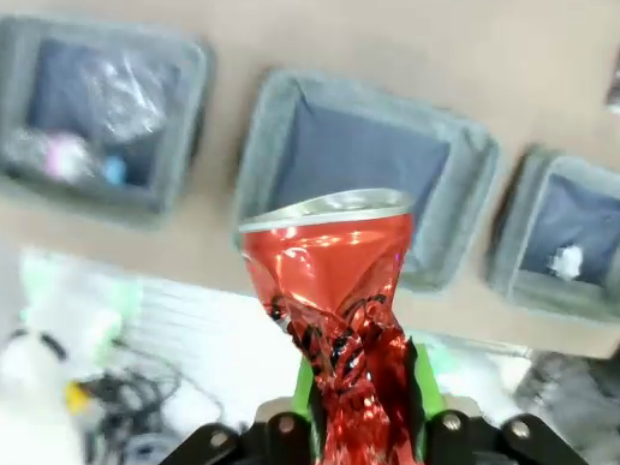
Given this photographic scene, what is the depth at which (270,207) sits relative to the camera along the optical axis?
0.551m

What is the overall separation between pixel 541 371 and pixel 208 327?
5.959 ft

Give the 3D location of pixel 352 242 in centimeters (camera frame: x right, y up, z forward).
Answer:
(1.1, -0.3, 11.7)

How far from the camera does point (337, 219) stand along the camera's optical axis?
116 millimetres

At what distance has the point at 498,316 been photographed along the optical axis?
0.644m

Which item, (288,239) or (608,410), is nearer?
(288,239)

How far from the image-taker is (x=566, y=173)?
54.5cm

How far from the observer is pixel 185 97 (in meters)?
0.493

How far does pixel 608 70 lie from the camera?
0.513 metres

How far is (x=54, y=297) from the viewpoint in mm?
659

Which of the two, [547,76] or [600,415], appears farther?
[600,415]

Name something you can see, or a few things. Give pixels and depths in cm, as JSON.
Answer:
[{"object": "crushed red can", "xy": [333, 314], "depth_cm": 11.9}]

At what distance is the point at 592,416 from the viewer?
2.037 m

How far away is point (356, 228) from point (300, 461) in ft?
0.202

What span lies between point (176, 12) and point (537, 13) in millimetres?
465

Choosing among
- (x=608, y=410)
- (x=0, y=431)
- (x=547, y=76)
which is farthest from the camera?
(x=608, y=410)

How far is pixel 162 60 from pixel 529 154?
49.0cm

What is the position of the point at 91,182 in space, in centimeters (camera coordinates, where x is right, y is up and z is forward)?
(-27.9, 6.7, 51.0)
